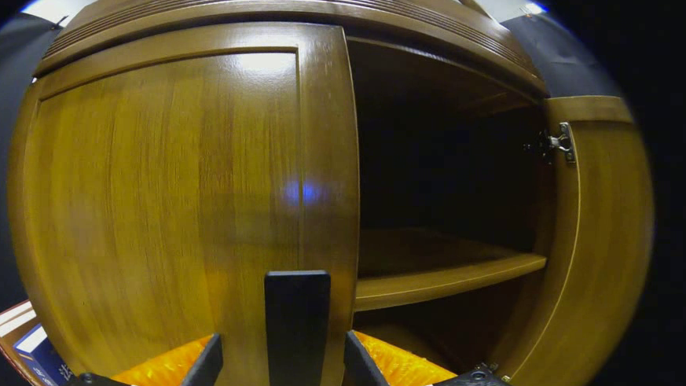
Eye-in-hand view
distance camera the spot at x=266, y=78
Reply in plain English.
Along the camera's viewing axis, the spot at x=266, y=78 is 13.2 centimeters out.
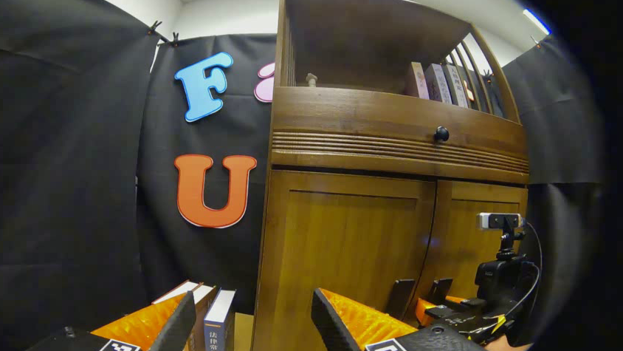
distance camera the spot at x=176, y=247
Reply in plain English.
Along the camera's viewing axis, the spot at x=176, y=247 is 72.4 centimeters out.
